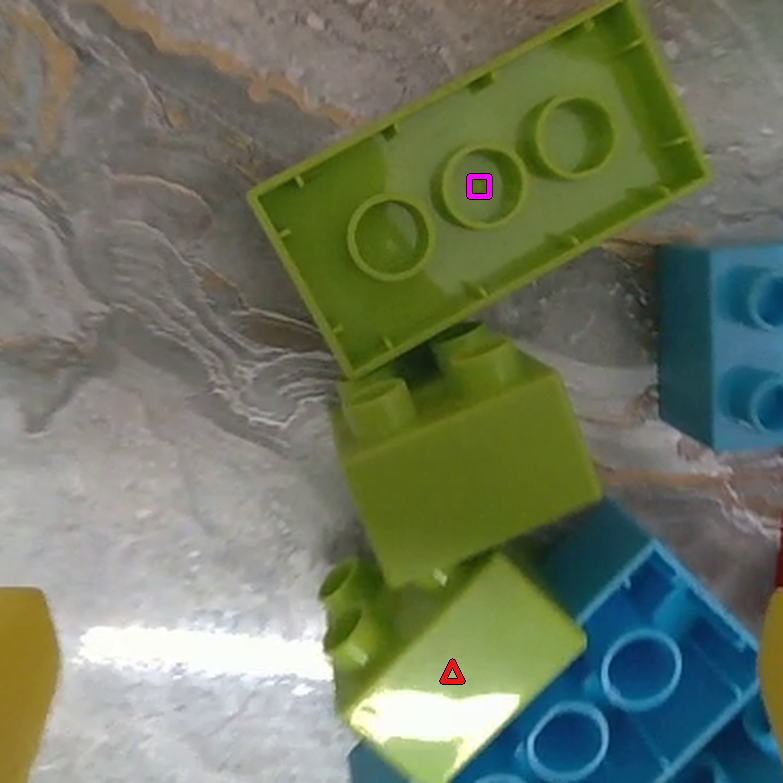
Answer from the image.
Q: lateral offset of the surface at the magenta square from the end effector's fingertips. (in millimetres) 11 mm to the right
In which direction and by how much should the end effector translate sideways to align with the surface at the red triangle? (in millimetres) 6 mm to the right
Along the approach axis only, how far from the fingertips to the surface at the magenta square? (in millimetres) Roughly 54 mm
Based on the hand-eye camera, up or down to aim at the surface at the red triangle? Down
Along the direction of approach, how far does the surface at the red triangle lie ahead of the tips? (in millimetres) Roughly 12 mm
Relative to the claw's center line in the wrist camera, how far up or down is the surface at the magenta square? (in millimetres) 36 mm up
